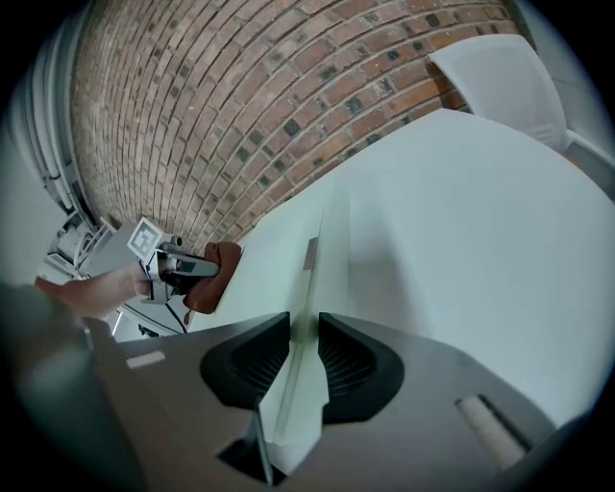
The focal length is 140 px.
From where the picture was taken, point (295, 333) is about 4.3 inches away.
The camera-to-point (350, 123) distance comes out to 12.8 inches.
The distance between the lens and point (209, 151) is 16.3 inches.
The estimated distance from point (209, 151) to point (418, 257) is 25.6 inches.
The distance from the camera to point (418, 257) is 4.9 inches.
